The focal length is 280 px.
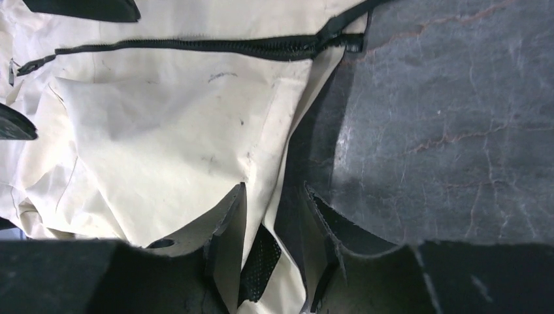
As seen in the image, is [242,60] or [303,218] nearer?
[303,218]

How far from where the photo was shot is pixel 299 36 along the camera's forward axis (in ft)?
0.57

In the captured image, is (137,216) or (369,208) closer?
(369,208)

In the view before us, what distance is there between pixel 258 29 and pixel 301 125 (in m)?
0.07

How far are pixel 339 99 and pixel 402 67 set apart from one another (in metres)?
0.04

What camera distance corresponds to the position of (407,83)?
0.15 meters

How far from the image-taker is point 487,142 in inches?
5.05

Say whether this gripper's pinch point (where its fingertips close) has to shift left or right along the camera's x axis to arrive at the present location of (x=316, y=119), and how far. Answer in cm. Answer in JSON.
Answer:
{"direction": "right", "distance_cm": 2.7}

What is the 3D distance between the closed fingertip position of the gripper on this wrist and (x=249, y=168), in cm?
2.8

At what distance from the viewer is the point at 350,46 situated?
162mm

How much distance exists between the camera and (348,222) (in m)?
0.10

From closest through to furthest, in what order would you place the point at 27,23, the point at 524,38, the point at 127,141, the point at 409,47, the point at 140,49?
the point at 524,38 < the point at 409,47 < the point at 127,141 < the point at 140,49 < the point at 27,23

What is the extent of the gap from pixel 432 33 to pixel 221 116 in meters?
0.12

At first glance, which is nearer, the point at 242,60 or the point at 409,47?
the point at 409,47

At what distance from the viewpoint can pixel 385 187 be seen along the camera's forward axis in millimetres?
154

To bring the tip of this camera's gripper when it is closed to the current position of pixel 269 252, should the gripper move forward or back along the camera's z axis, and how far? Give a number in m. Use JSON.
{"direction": "forward", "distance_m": 0.031}

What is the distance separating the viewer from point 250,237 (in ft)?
0.53

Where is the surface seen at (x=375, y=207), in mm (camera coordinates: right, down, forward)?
(56, 28, 157)

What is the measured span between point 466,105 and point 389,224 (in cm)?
7.0

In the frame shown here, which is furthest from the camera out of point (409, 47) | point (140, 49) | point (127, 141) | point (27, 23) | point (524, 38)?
point (27, 23)

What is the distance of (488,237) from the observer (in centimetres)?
12.8

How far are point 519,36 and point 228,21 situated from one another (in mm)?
169

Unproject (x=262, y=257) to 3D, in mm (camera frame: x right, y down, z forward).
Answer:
(-8, 63, 179)

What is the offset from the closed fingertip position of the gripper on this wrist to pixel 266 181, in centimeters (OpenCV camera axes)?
(-0.4, -0.4, 0.7)

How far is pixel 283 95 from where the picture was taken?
15.8 centimetres

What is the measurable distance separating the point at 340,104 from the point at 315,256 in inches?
3.96

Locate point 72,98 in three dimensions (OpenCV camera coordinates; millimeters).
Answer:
(-167, -49, 230)
